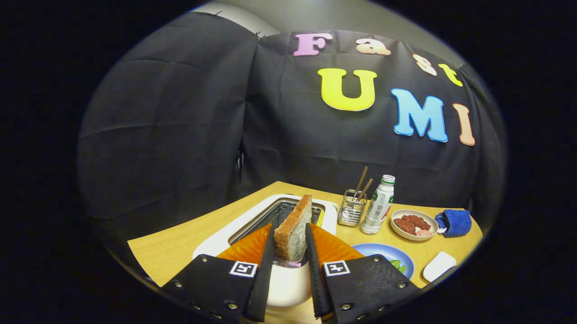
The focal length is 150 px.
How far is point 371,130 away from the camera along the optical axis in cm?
59.8

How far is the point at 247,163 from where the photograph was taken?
2.756 feet

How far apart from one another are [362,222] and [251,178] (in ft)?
2.227

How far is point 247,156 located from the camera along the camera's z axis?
0.830 metres

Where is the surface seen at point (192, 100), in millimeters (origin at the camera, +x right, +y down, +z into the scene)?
(-451, -329, 474)

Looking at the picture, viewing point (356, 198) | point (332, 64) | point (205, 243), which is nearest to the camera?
point (205, 243)

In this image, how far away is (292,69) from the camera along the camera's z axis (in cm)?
67.2

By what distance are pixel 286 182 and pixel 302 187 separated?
93mm

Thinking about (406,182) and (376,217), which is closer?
(376,217)

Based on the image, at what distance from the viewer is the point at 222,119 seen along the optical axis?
0.648 m

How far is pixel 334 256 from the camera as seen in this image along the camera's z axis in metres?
0.074

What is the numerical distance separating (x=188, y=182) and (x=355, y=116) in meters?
0.879

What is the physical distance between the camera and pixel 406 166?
550mm

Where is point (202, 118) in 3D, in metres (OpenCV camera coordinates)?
(-0.421, -0.247, 0.551)

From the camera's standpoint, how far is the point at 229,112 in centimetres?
67.5

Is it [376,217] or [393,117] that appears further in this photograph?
[393,117]

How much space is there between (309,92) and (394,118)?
0.458m
